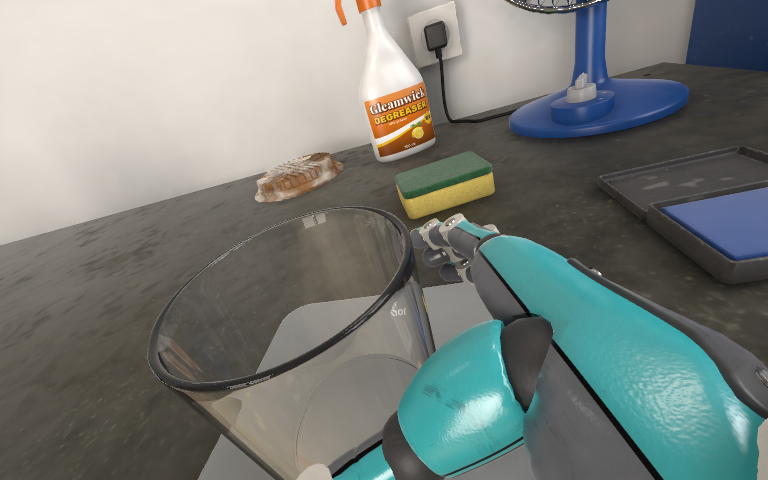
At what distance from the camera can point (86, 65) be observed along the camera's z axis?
679 mm

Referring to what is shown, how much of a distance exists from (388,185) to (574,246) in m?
0.261

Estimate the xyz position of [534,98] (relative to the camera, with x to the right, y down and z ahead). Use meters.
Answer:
(0.285, -0.268, 0.614)

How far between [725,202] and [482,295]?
0.245m

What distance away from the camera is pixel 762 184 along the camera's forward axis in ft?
0.701

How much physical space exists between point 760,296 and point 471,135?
16.54 inches

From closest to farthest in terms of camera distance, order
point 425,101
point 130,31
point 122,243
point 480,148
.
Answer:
point 480,148, point 425,101, point 122,243, point 130,31

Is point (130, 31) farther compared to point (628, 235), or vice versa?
point (130, 31)

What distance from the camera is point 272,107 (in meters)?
0.696

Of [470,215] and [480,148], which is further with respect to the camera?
[480,148]

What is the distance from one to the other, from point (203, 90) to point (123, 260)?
1.304 ft

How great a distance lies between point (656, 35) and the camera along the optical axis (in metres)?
0.581

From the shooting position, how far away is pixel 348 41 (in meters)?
0.621

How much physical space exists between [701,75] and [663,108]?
185mm

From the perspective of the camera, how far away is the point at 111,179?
32.17 inches

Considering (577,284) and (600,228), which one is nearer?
(577,284)

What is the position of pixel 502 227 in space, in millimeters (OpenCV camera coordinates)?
(103, -11, 282)

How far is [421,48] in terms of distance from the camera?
1.929ft

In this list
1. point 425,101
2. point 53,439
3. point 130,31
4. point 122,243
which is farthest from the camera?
point 130,31

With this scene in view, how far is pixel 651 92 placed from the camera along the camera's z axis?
39.3cm

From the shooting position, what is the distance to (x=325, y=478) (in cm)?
6.5

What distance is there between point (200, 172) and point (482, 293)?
874mm

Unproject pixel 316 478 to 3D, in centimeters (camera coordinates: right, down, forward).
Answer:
(-1.4, 4.9, 6.6)
